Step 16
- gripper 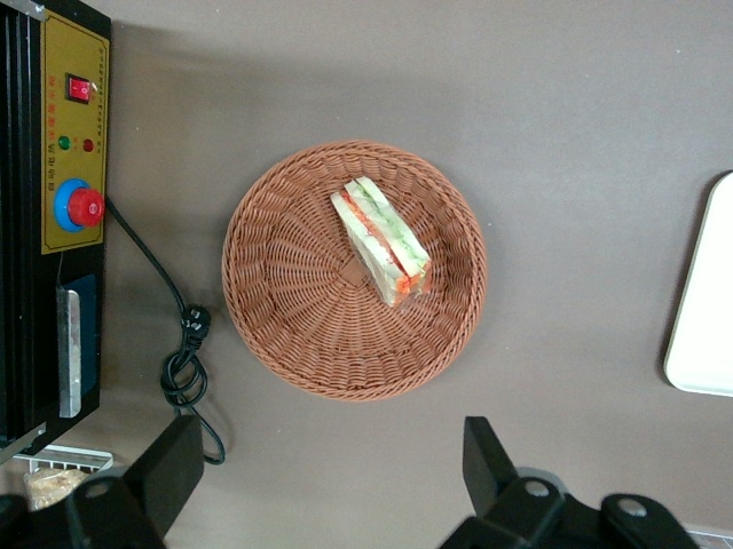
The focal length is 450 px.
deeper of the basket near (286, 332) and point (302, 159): The basket near (286, 332)
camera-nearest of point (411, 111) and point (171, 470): Point (171, 470)
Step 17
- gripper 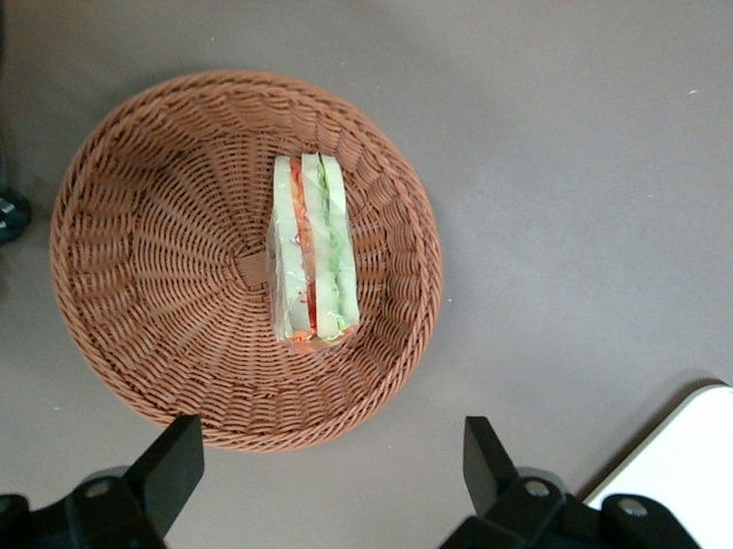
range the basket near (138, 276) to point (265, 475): 0.22 m
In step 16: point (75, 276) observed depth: 0.50 m
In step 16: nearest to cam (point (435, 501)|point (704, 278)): Point (704, 278)
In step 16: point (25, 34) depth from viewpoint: 0.39 m
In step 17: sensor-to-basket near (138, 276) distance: 0.38 m
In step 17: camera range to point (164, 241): 0.37 m
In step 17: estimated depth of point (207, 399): 0.38 m
